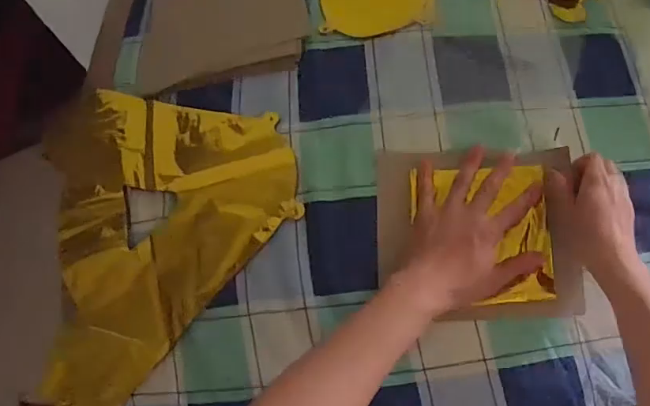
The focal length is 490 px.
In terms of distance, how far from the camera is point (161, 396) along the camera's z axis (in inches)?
16.96

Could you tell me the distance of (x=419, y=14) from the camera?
51.3cm

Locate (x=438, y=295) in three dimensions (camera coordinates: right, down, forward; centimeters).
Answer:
(9.1, 7.5, 38.0)

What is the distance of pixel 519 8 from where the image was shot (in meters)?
0.50

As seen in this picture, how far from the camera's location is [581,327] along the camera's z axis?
15.40 inches

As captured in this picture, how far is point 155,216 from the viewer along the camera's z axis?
483mm

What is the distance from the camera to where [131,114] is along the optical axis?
530 millimetres

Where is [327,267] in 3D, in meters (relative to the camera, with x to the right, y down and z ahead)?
(0.002, 0.058, 0.442)

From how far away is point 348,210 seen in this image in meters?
0.46

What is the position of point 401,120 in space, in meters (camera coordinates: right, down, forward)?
(0.073, -0.082, 0.476)

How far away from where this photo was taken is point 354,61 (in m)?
0.50

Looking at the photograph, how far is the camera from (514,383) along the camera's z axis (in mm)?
388
